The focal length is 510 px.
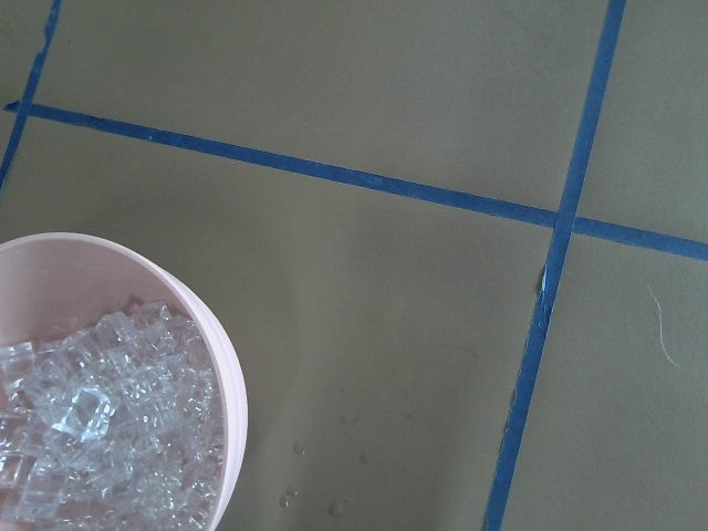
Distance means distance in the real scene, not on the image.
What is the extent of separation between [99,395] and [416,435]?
7.29 inches

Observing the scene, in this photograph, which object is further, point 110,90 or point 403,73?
point 110,90

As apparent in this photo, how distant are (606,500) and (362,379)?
157 millimetres

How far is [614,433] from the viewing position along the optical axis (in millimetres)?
296

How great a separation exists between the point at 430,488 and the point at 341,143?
227 millimetres

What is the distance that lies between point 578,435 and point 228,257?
247 millimetres

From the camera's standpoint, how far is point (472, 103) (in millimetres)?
332

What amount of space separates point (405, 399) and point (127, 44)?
1.074 feet

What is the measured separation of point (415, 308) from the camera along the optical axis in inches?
12.76

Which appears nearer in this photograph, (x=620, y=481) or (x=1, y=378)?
(x=620, y=481)

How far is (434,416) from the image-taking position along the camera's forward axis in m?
0.32

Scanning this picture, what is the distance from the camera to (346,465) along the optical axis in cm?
32.1

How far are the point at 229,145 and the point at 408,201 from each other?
133 mm

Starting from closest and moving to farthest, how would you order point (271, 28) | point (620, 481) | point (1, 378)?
point (620, 481)
point (1, 378)
point (271, 28)

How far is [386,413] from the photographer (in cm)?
32.0

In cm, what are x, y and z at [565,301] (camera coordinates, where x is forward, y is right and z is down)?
(30.9, 12.7, 2.3)

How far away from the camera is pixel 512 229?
319mm

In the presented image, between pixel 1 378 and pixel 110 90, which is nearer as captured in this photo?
pixel 1 378

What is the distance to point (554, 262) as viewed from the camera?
31.2 cm

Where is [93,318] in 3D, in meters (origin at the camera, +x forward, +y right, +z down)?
(0.340, -0.174, 0.036)

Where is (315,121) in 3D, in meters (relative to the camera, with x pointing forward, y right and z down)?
(0.350, -0.027, -0.098)

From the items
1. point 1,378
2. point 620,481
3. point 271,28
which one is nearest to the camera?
point 620,481

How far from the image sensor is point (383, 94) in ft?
1.13
